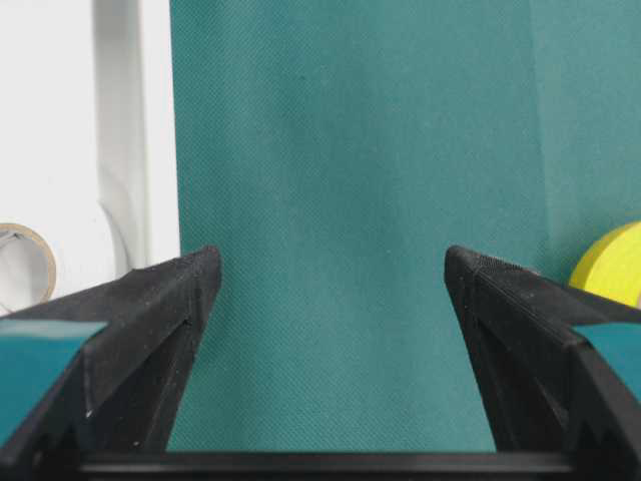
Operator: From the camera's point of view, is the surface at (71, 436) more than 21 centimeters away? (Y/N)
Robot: N
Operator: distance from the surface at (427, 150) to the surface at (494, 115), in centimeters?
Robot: 2.9 centimeters
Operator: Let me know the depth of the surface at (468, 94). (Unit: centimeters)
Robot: 24.5 centimeters
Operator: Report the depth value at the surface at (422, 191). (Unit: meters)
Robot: 0.242 meters
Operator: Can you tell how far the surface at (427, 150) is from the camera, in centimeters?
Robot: 24.4 centimeters
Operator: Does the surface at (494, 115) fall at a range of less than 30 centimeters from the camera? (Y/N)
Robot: Y
